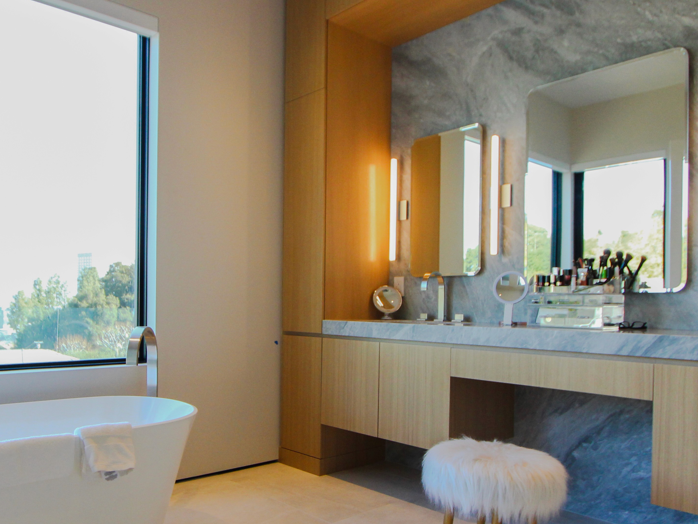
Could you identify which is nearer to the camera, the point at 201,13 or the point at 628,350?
the point at 628,350

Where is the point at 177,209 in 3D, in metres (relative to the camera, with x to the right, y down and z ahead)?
(-0.97, -0.29, 3.25)

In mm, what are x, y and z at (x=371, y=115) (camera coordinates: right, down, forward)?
(116, -906, 3828)

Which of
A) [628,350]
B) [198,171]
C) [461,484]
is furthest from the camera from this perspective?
[198,171]

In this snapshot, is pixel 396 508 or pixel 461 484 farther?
pixel 396 508

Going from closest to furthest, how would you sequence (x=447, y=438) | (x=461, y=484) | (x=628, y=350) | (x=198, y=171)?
(x=461, y=484)
(x=628, y=350)
(x=447, y=438)
(x=198, y=171)

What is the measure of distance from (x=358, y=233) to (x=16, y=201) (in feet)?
6.33

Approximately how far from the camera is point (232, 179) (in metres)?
3.53

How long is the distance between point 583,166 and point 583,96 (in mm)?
339

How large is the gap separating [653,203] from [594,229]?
0.27 metres

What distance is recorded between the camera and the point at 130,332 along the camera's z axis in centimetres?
286

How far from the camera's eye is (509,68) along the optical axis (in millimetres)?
3434

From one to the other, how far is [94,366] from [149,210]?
3.01 ft

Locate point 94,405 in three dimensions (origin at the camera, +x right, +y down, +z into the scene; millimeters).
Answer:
(-1212, 680, 2644)

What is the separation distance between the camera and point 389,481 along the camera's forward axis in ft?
11.1

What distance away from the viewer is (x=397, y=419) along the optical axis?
120 inches

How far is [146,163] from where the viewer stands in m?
3.31

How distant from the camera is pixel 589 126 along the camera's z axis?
3128mm

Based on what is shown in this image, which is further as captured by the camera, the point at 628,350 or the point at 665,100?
the point at 665,100

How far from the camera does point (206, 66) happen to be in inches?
136

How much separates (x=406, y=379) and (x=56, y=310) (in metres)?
1.84

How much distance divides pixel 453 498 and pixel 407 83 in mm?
2706

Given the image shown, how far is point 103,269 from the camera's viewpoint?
3098mm
